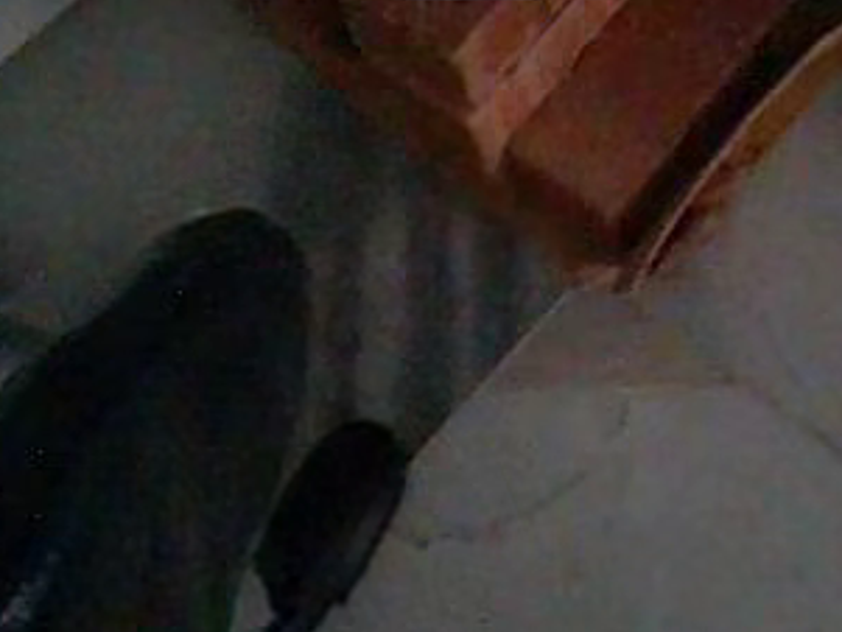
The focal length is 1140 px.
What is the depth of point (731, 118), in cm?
71.0
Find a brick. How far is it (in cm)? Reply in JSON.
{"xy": [655, 82], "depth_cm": 72.2}
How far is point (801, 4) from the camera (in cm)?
74.0
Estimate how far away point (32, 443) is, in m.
0.067
